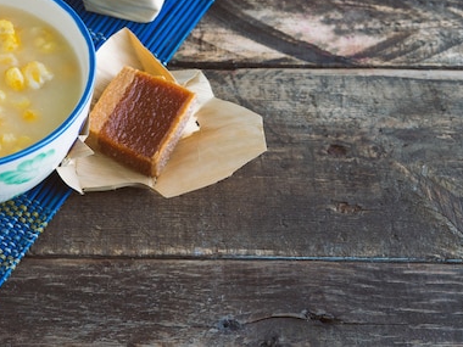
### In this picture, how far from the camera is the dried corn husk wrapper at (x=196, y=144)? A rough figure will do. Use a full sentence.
From the viewpoint of this photo, the dried corn husk wrapper at (x=196, y=144) is 0.79 meters away.

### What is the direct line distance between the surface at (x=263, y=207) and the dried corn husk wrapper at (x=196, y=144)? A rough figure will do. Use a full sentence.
The Euclidean distance from the surface at (x=263, y=207) to the dried corn husk wrapper at (x=196, y=144) measures 0.05 meters.

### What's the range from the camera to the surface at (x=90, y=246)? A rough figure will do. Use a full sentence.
In camera coordinates, the surface at (x=90, y=246) has a depth of 0.75 meters.

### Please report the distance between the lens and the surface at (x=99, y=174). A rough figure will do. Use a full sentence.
In camera coordinates, the surface at (x=99, y=174) has a depth of 0.77 meters.

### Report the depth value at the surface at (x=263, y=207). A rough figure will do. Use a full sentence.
From the lens, the surface at (x=263, y=207) is about 0.77 meters away.

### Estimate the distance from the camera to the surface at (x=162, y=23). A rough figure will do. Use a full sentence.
The surface at (x=162, y=23) has a depth from the camera of 0.87 meters.

